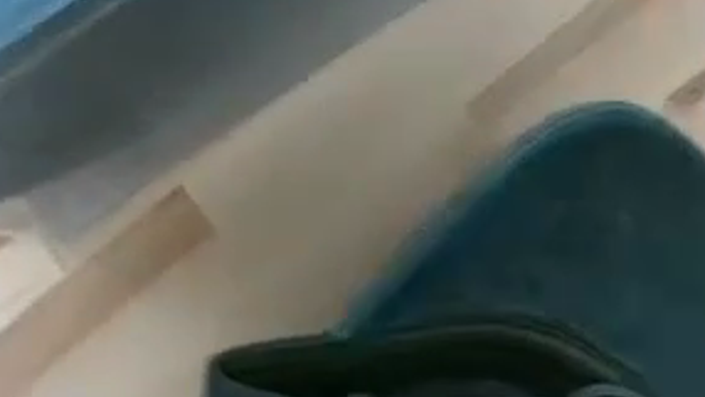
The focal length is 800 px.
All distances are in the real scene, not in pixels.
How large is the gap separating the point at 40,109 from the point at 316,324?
0.11 m

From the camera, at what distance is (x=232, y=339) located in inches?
11.46

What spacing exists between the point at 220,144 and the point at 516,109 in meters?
0.11

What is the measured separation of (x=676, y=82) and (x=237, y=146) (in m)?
0.16

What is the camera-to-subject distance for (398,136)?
29.3 cm

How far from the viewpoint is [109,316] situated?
30.1 cm

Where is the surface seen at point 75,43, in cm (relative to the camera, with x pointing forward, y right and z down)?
(20.8, -6.5, -3.6)

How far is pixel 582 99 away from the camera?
28.2cm

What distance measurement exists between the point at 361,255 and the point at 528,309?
0.07 meters

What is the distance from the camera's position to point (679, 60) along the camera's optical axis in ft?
0.91

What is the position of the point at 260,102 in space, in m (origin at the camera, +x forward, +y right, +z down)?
(0.305, -0.032, -0.034)

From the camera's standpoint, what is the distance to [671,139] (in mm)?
252

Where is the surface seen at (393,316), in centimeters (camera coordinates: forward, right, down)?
(23.4, 1.2, 3.5)

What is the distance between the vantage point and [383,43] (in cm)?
30.0

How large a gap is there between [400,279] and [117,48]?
98 millimetres

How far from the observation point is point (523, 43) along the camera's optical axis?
290 millimetres

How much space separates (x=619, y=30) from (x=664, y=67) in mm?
21

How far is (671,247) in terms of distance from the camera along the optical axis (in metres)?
0.25
